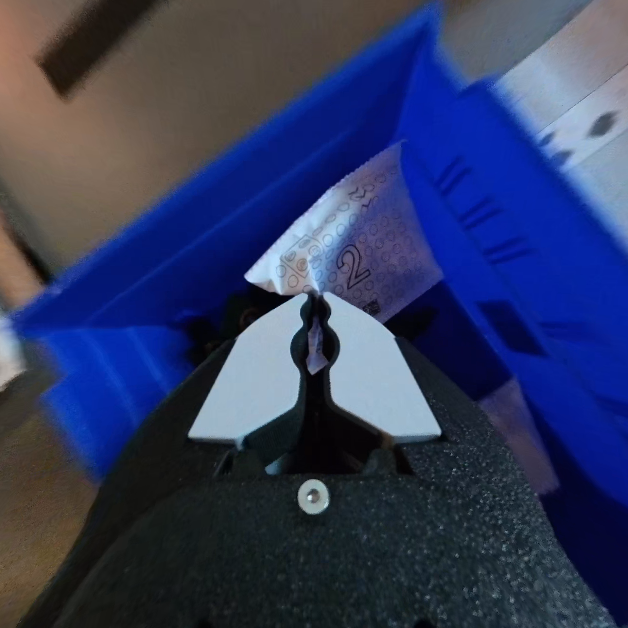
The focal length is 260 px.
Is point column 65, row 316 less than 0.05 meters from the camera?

Nope

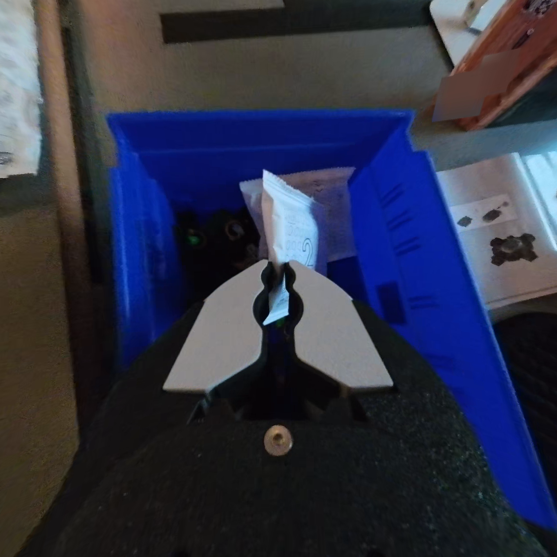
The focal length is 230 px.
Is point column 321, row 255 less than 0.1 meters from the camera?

Nope

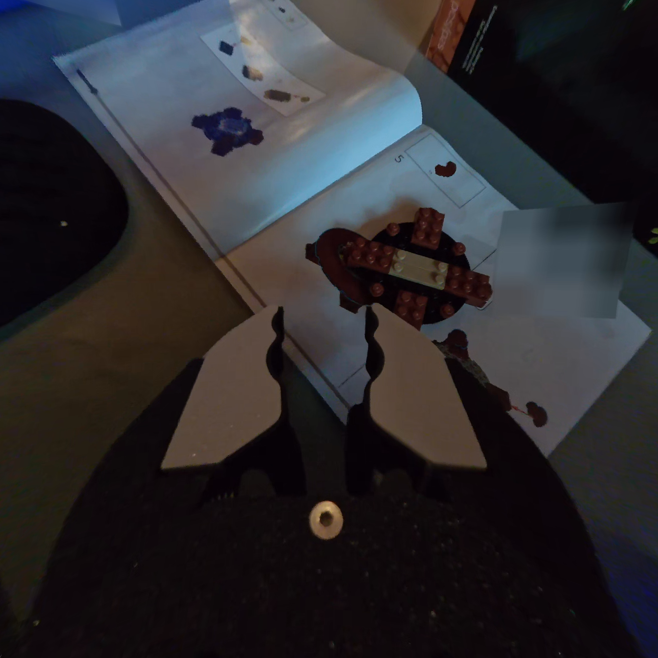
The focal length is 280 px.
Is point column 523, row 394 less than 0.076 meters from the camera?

Nope

